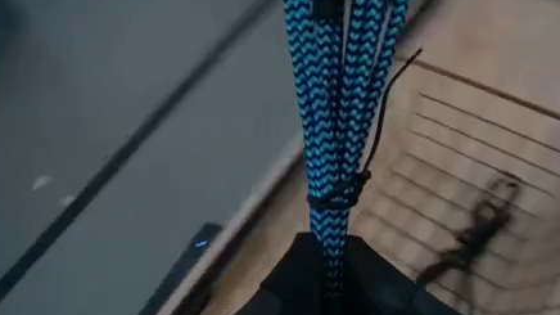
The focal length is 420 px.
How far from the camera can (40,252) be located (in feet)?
5.02

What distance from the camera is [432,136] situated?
480 millimetres

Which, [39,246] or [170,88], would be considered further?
[170,88]

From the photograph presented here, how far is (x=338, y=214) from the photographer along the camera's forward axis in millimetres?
93

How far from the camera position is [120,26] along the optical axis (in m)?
2.12

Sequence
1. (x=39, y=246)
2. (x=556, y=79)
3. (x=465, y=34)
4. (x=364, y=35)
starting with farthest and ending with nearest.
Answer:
1. (x=39, y=246)
2. (x=465, y=34)
3. (x=556, y=79)
4. (x=364, y=35)

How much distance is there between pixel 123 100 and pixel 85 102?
7.57 inches

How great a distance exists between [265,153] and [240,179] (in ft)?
0.43

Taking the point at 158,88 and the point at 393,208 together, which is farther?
the point at 158,88

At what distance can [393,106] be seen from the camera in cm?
51.2

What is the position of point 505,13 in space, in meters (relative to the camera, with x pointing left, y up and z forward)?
(-0.297, 0.189, 0.547)

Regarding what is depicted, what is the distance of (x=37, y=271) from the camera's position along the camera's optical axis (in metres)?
1.49

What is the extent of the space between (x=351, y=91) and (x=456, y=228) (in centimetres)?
38.0

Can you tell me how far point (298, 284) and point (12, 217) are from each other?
189.6 cm

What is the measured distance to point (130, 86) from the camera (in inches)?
74.09

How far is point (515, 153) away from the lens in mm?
446

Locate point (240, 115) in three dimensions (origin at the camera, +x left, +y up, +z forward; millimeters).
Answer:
(152, 164, 1661)

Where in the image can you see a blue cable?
(324,145)
